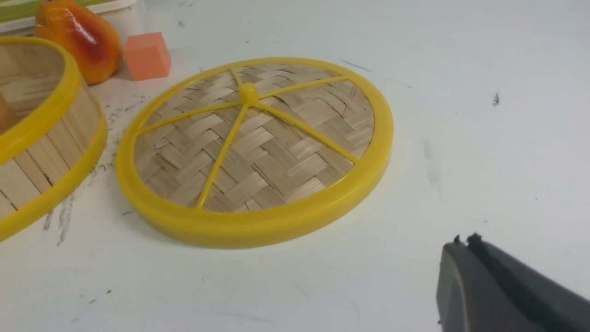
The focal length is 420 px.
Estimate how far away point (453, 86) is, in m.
0.366
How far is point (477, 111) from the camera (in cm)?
34.0
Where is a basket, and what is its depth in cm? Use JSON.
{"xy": [52, 119], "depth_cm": 30.9}
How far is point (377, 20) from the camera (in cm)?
47.0
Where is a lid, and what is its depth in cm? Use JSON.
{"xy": [252, 158], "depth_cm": 29.5}
